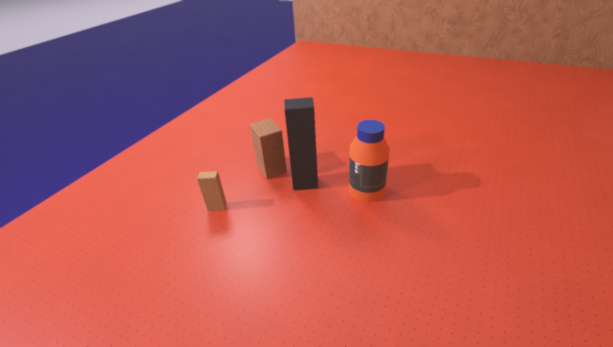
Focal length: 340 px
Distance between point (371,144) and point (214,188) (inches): 7.3
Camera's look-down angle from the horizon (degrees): 38
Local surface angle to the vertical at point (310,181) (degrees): 0
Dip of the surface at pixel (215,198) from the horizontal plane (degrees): 90
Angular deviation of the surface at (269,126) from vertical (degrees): 90
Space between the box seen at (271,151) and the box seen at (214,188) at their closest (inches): 2.5
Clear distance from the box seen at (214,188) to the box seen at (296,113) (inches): 3.3
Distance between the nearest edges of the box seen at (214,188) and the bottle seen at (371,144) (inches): 6.1
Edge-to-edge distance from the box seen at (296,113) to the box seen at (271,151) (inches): 0.6
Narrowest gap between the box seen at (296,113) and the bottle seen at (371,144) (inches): 1.5
